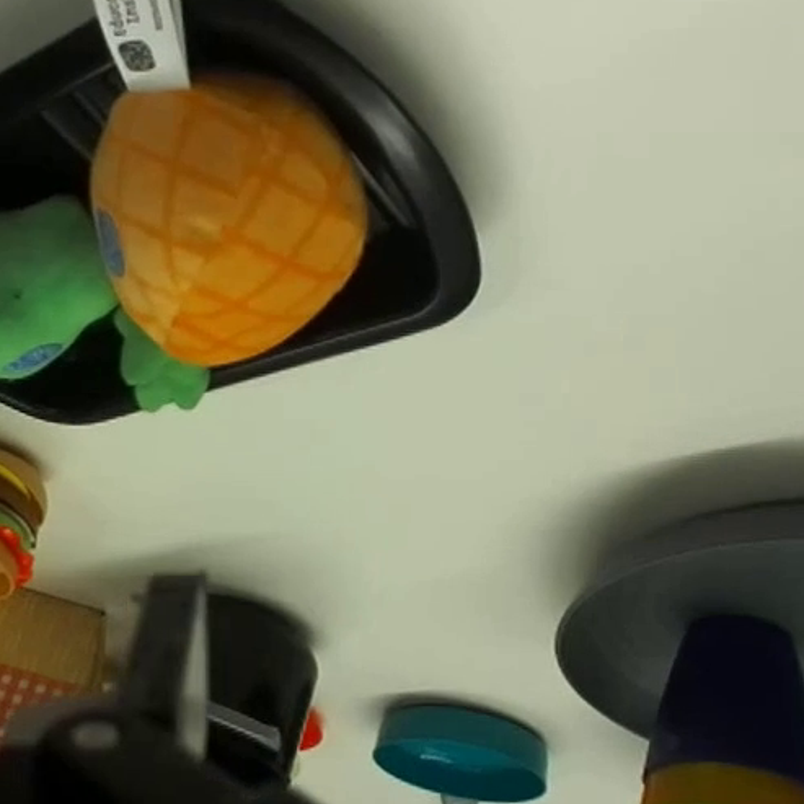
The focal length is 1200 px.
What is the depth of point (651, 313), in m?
0.434
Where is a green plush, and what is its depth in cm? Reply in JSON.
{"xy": [12, 292], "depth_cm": 42.1}
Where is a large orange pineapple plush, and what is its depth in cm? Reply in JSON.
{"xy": [222, 183], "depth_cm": 32.3}
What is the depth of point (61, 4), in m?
0.369
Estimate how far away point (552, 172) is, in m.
0.387
